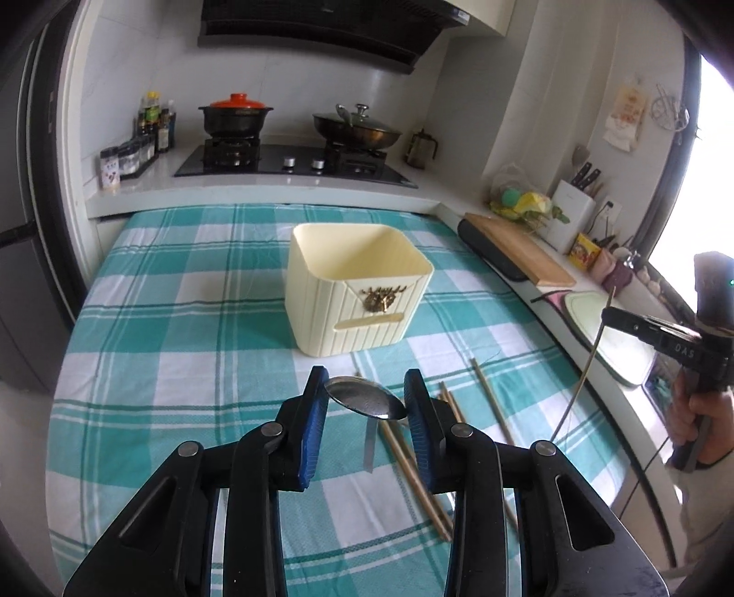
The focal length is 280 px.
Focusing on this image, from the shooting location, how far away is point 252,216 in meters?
0.594

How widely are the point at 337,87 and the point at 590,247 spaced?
1182 mm

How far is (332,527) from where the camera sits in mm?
204

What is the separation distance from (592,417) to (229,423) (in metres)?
0.585

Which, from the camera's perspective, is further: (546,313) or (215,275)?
(546,313)

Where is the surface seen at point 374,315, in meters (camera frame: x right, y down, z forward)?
(0.012, 0.014, 0.342)

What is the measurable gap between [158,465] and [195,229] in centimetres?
47.7

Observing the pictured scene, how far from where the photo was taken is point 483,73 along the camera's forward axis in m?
0.777

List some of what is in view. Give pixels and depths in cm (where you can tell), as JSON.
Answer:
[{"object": "spoon", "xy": [365, 403], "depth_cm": 11.3}, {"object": "knife block", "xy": [574, 207], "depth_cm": 75.7}, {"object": "checked bench", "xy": [184, 331], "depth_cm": 32.7}, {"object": "lidded wok", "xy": [356, 126], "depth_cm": 74.4}, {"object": "gas hob", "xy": [294, 161]}, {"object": "orange lid", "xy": [238, 103], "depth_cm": 63.7}]

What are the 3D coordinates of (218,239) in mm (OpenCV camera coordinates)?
(-291, -129, 503)

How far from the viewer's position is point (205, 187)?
1.821 feet

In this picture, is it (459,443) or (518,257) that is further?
(518,257)

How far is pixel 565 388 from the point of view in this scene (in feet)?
1.354

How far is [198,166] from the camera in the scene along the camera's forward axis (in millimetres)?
643

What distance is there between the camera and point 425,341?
430 mm

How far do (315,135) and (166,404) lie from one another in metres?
1.182

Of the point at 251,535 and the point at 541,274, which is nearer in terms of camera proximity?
the point at 251,535

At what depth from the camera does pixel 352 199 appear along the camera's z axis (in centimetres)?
72.9
